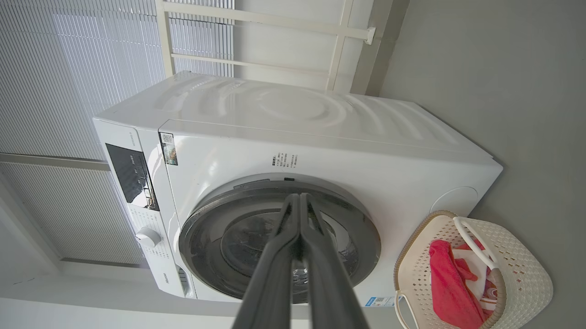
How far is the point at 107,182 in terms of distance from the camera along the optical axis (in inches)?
64.31

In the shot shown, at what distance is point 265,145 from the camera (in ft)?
1.350

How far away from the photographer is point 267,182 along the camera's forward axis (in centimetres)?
42.2

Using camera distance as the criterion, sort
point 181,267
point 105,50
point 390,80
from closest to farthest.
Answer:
point 181,267 → point 390,80 → point 105,50

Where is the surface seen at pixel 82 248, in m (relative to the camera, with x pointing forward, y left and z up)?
(2.064, 1.972, -0.807)

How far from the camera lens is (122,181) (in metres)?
0.475

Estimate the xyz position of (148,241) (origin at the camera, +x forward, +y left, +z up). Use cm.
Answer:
(55.0, 34.9, -19.4)

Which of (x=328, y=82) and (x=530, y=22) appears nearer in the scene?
(x=530, y=22)

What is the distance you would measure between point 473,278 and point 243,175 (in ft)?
1.559

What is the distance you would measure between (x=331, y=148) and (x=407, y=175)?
0.167m

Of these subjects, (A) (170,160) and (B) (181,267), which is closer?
(A) (170,160)

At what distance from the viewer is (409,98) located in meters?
0.845

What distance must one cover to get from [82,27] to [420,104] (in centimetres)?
164.2

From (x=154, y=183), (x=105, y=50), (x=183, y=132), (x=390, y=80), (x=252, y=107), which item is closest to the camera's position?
(x=183, y=132)

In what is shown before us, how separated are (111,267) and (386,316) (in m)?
2.546

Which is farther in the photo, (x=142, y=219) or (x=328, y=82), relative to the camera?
(x=328, y=82)

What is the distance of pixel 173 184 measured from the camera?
46.2 centimetres

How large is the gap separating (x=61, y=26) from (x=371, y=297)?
6.183 feet

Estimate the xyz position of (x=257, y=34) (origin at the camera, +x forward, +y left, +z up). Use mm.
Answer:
(1120, 165, 649)

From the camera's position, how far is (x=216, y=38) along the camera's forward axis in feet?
3.711

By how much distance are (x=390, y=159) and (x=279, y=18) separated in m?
0.926

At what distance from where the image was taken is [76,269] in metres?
2.095

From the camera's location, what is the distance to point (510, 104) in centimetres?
45.2
